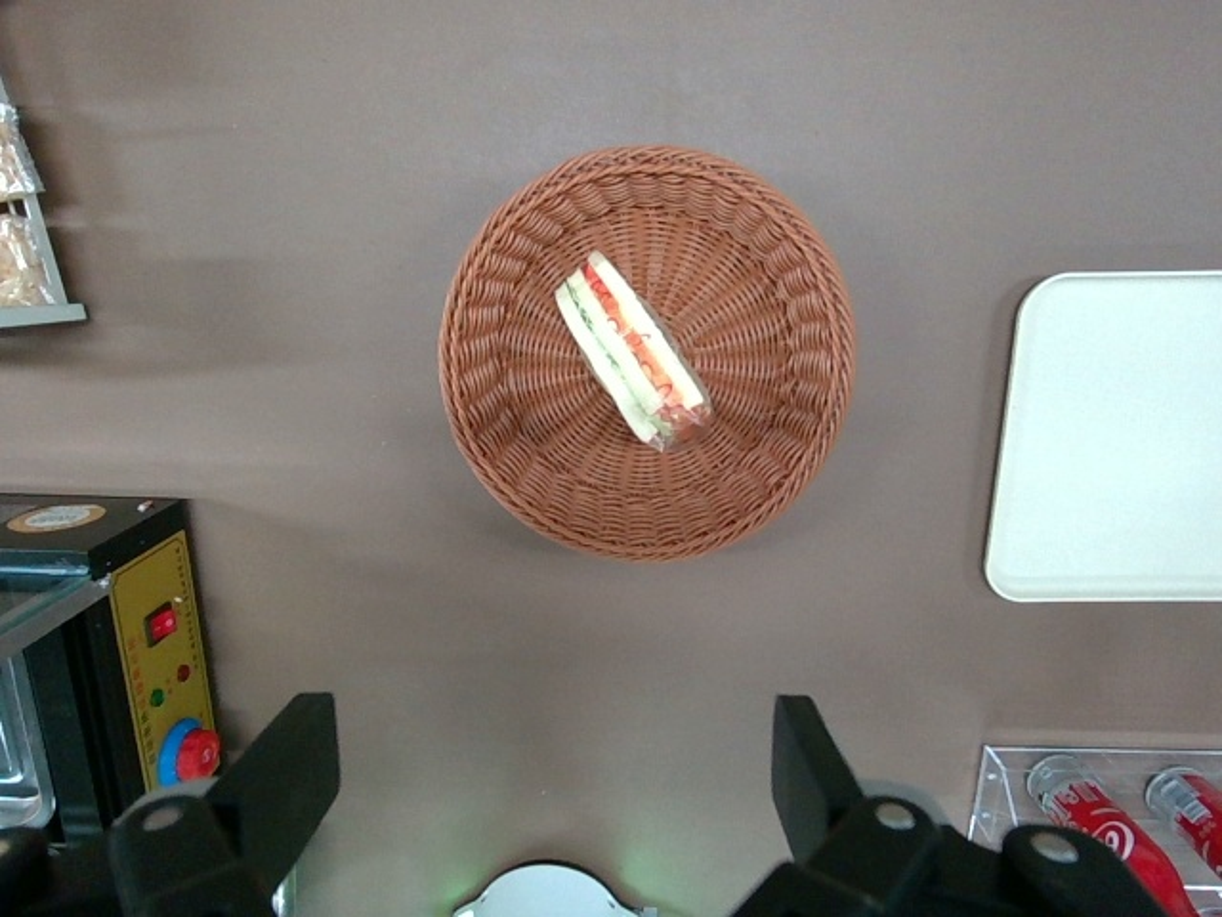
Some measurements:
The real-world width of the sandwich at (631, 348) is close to 5 centimetres.
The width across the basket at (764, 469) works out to 29 centimetres.
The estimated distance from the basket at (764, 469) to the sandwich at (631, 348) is 15 centimetres.
